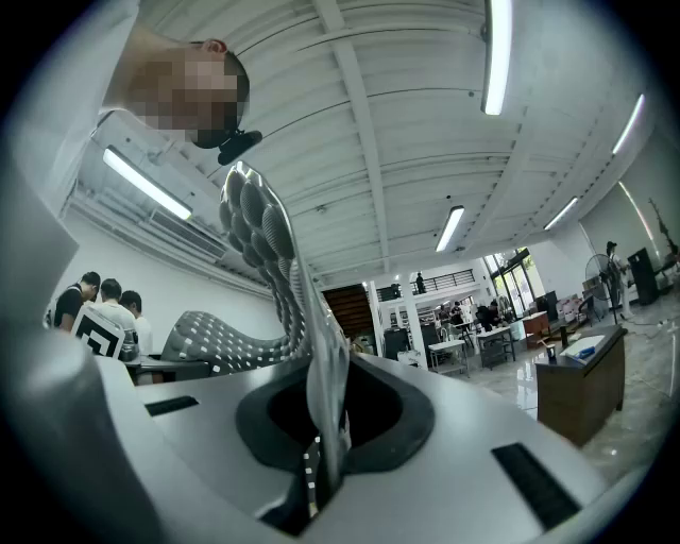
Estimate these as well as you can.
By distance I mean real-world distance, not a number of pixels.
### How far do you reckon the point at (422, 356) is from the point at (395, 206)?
2.65 m

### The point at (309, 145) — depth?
1.23 m

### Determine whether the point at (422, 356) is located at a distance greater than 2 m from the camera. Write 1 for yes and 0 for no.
1

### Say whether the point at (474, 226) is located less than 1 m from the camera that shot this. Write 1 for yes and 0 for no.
0

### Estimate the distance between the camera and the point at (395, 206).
1.99 m

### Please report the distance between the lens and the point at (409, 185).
1.71 m

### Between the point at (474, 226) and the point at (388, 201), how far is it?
1.70 m

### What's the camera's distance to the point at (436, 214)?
2.10 m

